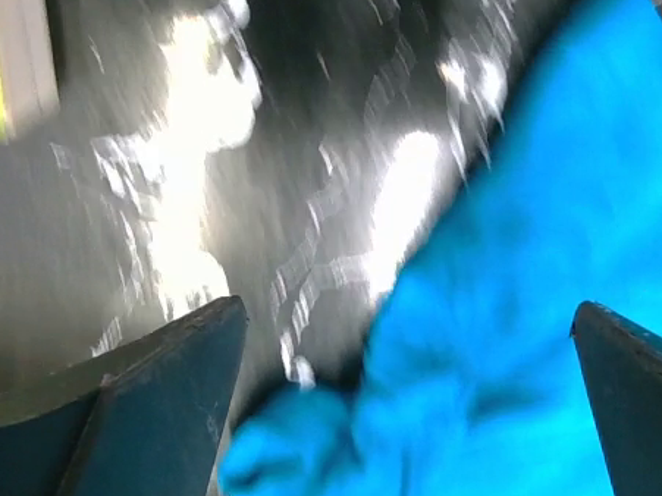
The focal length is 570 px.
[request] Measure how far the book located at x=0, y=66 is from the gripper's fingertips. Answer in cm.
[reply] 12.8 cm
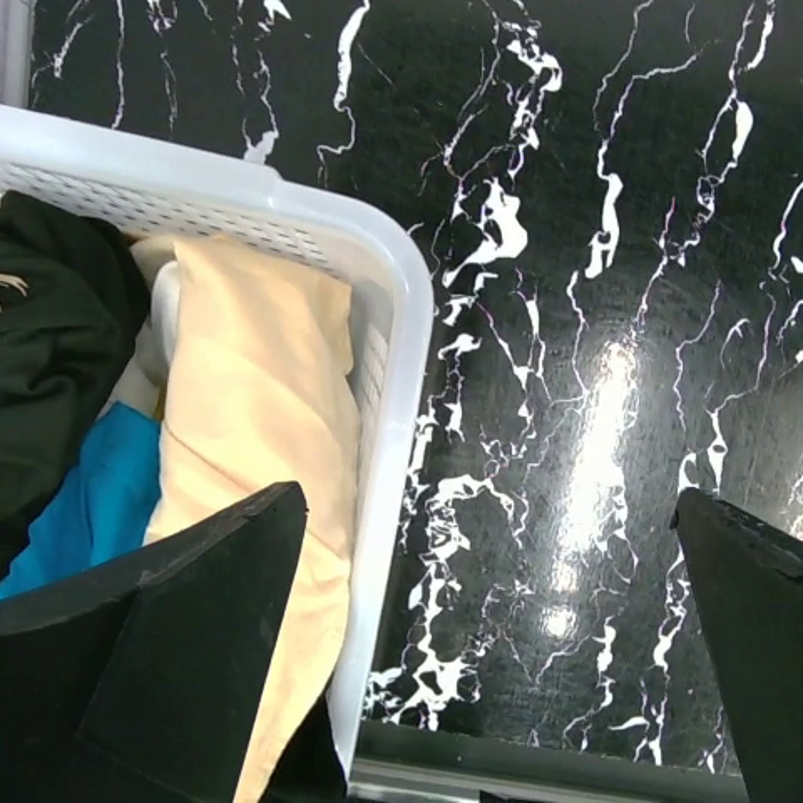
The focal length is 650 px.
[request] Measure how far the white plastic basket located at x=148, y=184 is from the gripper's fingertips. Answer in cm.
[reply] 17.2 cm
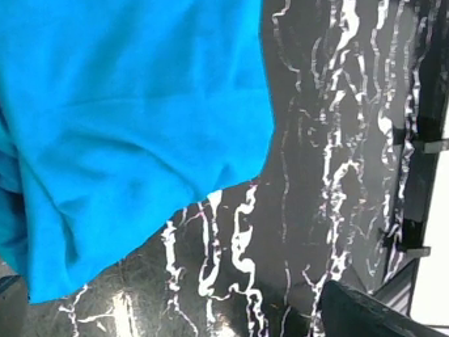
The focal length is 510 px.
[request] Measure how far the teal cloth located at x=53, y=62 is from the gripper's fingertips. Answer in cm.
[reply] 11.5 cm
